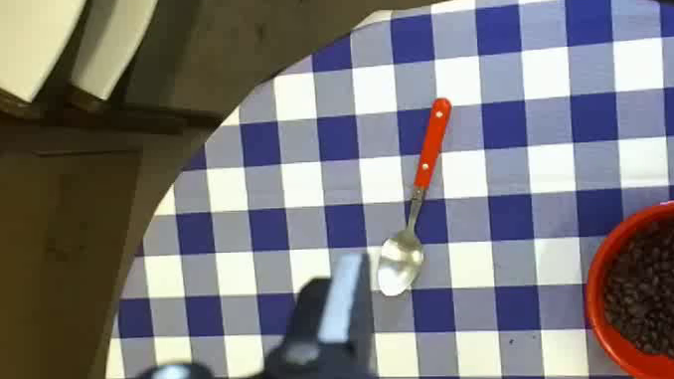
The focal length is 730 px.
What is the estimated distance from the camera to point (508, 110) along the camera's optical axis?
0.683 meters

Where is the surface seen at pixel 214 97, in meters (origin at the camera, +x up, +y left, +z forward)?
(0.205, 0.271, 1.691)

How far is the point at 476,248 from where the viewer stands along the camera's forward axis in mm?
702

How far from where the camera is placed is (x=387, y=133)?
0.725 m

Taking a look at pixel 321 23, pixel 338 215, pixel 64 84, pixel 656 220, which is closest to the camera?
pixel 656 220

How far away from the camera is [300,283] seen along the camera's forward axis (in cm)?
76.7

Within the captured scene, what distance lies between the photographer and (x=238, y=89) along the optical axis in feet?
5.480

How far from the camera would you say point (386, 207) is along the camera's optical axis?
2.399 ft

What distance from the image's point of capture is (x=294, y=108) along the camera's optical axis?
75.6 centimetres

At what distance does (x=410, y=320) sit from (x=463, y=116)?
21.1 centimetres

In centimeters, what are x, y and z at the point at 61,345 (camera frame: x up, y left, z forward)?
(-33.1, 57.5, 162.4)

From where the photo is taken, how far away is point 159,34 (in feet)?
5.656

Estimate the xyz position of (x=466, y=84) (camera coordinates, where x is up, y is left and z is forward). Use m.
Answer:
(0.102, -0.125, 0.694)

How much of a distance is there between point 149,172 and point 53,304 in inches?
13.90

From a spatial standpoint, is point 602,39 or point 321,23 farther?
point 321,23

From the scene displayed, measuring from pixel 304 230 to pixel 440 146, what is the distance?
0.552 ft

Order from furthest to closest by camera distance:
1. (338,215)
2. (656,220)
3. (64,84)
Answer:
1. (64,84)
2. (338,215)
3. (656,220)

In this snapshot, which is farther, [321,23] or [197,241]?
[321,23]

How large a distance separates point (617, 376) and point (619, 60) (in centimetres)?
29.8

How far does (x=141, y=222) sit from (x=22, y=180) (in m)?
0.389

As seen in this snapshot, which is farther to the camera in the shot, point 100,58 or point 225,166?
point 100,58

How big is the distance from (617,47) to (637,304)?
0.236 m

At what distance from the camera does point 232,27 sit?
1663 millimetres
